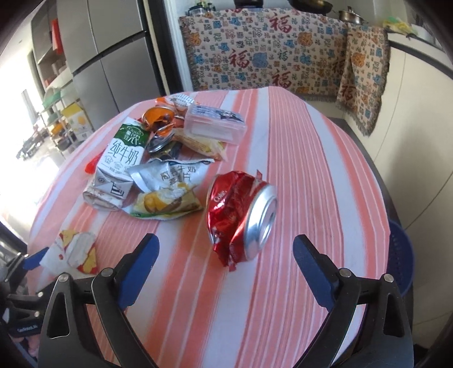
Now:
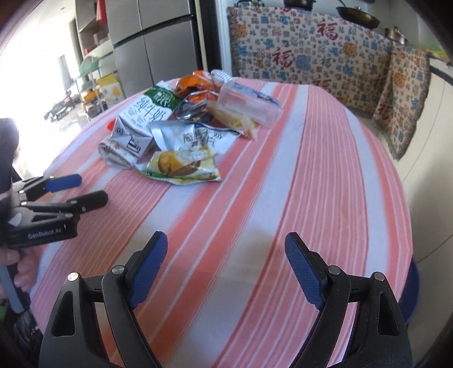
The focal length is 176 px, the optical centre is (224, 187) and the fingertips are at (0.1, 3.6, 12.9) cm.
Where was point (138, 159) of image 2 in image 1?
[123, 200]
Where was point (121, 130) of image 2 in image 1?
[102, 179]
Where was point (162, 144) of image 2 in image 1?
[143, 186]
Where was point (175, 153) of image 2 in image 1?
[158, 193]
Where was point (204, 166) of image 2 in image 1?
[186, 200]
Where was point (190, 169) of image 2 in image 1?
[174, 205]
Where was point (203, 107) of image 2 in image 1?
[171, 137]
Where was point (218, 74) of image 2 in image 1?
[180, 99]
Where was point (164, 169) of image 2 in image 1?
[151, 209]
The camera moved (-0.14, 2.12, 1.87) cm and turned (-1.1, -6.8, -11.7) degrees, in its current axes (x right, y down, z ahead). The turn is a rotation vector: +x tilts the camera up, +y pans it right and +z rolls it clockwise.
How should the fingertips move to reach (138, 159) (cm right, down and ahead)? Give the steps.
Match in image 1: (123, 200)
Lens distortion: too large to triangulate
Estimated depth: about 17.1 cm
Right of the camera: about -9.3 cm
Down from the camera: about -3.1 cm
Offset = (right, down, depth) - fingertips = (-9.3, -3.1, 17.1) - (0.1, 3.6, 12.9) = (-9.4, -6.7, 4.2) cm
Is that point where the fingertips would close? no
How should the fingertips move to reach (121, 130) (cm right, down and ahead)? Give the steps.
Match in image 1: (102, 179)
Lens distortion: too large to triangulate
Estimated depth: about 14.5 cm
Right of the camera: about -10.2 cm
Down from the camera: about -5.6 cm
Offset = (right, down, depth) - fingertips = (-10.2, -5.6, 14.5) - (0.1, 3.6, 12.9) = (-10.3, -9.2, 1.6) cm
Is that point where the fingertips would close? no
